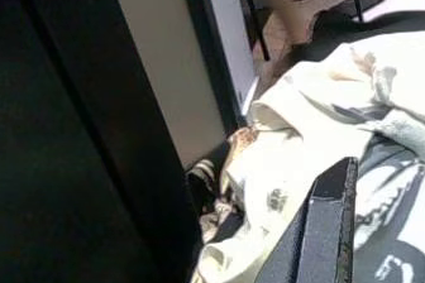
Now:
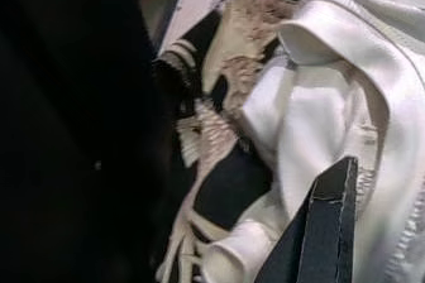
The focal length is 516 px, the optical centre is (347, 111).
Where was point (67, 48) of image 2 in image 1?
[126, 160]
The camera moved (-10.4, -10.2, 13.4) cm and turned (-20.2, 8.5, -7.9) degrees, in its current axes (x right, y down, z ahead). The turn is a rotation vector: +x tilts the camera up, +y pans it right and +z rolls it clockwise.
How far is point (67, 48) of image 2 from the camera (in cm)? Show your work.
Same point in image 1: (126, 160)
Lens distortion: small
Corrected for the turn = (126, 160) rotated by (20.2, -8.5, 7.9) degrees = (24, -70)
Disparity in y = -70 − 48 = -118 px
Pixels from centre = -70 − 111 = -181 px
Depth = (focal length × move down − pixels from centre × move ahead) ÷ disparity = (516 × (-10.2) − (-181) × 13.4) ÷ (-118) = (-5263.2 − (-2425.4)) ÷ (-118) = -2837.8 ÷ (-118) = 24.0 cm
